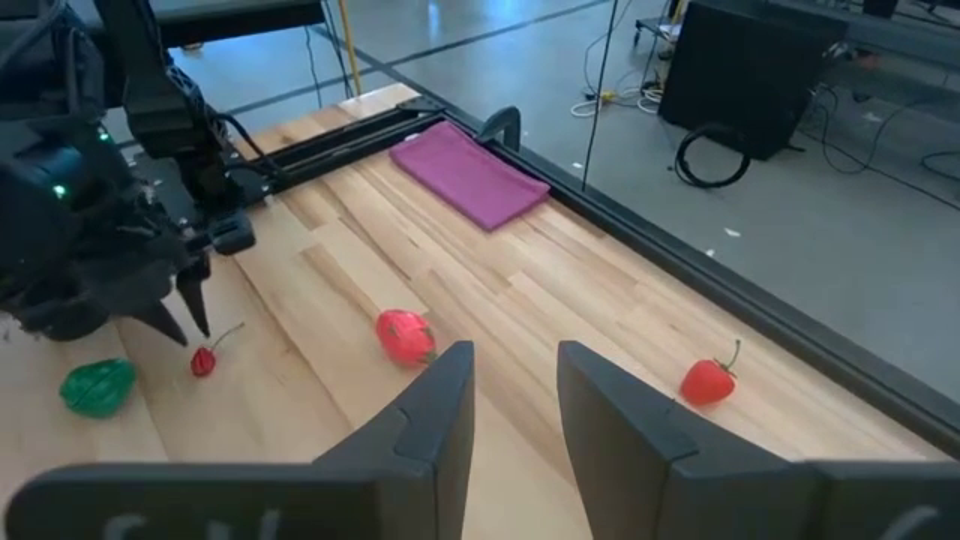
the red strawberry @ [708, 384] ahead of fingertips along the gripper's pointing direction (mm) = 286
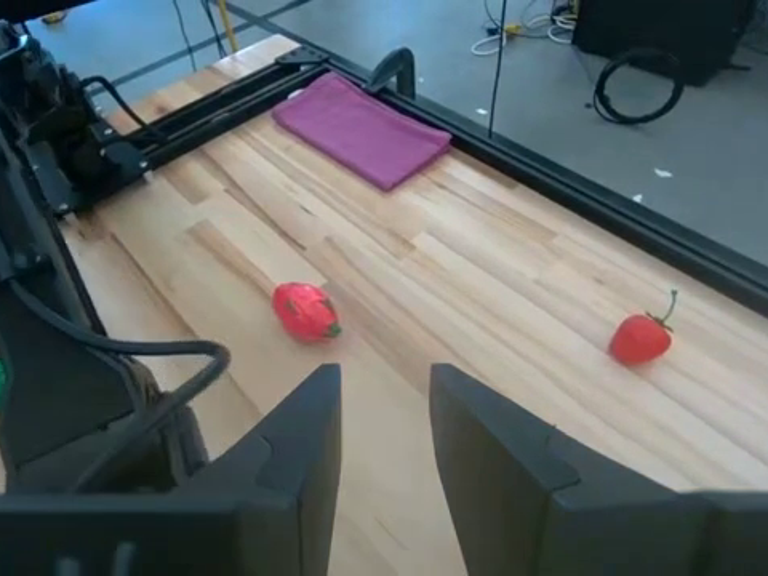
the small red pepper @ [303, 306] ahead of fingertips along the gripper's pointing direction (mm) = 330
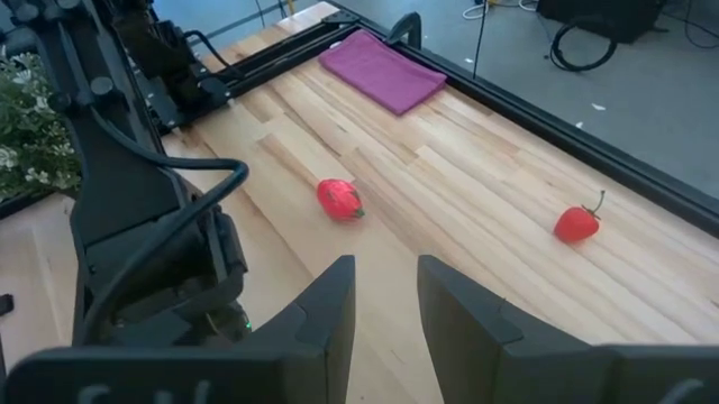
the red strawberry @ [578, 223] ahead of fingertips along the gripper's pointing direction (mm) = 292
